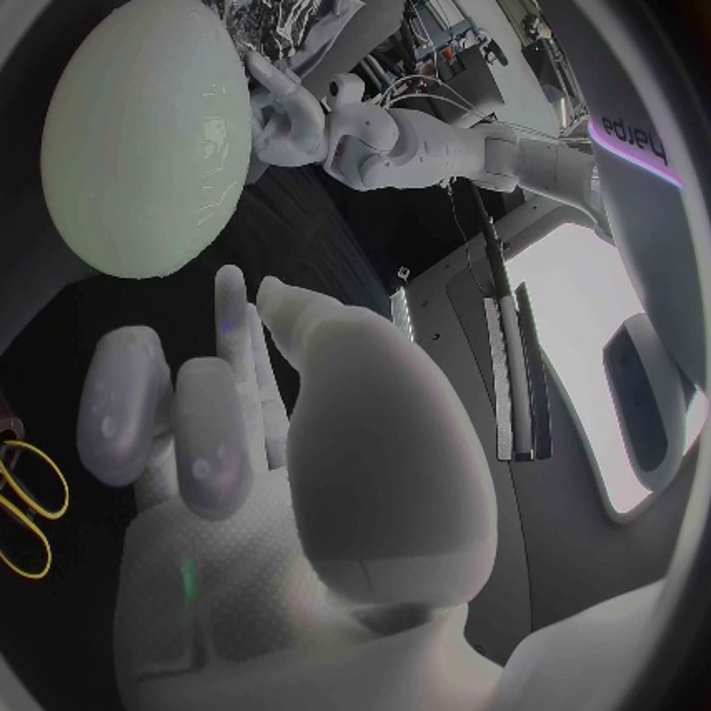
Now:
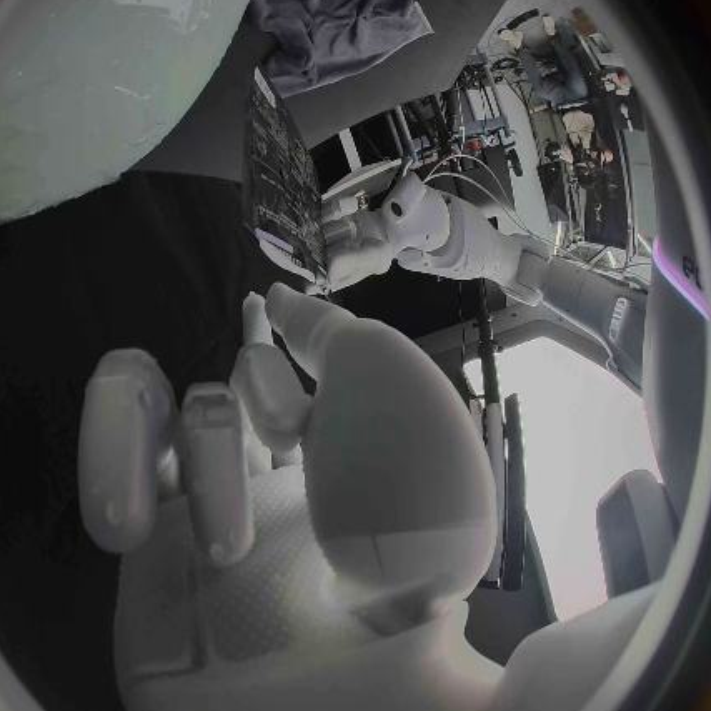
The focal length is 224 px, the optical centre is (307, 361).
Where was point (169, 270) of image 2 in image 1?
[203, 278]
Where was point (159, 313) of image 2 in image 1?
[205, 316]
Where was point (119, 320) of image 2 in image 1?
[176, 333]
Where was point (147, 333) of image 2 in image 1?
[201, 335]
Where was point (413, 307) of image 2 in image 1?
[432, 229]
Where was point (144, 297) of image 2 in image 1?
[190, 308]
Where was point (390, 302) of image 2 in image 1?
[408, 231]
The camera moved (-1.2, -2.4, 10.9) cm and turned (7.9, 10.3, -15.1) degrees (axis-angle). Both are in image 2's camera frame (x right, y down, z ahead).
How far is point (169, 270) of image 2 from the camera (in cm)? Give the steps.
In image 1: (203, 278)
Lens distortion: too large to triangulate
Estimated depth ≈ 60.7 cm
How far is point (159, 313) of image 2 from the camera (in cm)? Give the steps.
In image 1: (205, 316)
Lens distortion: too large to triangulate
Estimated depth ≈ 56.1 cm
